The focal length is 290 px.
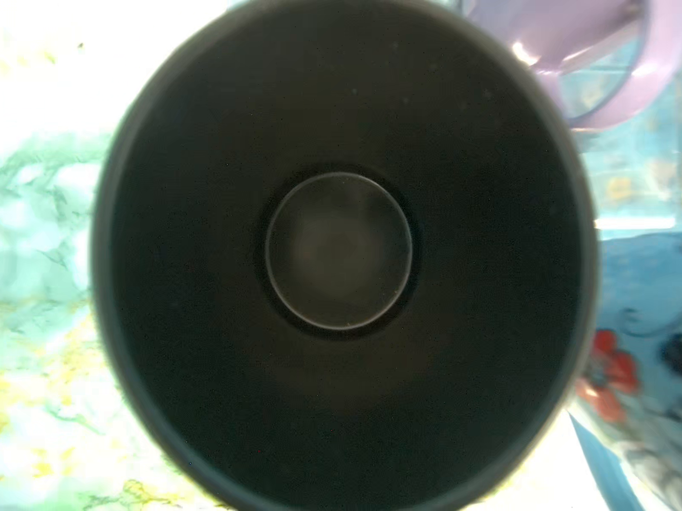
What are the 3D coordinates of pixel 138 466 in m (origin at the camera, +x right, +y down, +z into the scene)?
(-0.111, 0.108, 0.161)

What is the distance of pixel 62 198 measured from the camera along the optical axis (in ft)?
0.492

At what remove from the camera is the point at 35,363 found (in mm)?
154

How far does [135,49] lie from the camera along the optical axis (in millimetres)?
148

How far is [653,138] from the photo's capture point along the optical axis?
170 mm

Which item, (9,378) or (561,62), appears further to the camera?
(9,378)

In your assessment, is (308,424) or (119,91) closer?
(308,424)

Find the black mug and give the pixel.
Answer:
[344, 252]

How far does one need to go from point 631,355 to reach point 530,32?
127 mm

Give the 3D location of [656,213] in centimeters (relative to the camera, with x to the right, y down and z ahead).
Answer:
(18.8, -2.3, 17.3)

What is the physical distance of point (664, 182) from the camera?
172 millimetres

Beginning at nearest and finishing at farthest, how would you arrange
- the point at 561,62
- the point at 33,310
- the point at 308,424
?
the point at 308,424 → the point at 561,62 → the point at 33,310

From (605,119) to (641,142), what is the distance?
10.3 cm

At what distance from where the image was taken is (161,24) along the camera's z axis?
0.485 feet

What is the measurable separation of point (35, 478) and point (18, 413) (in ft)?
0.111

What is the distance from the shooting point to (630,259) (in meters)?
0.095

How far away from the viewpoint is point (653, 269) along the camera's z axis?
8.7cm

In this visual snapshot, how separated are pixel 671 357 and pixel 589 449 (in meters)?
0.094
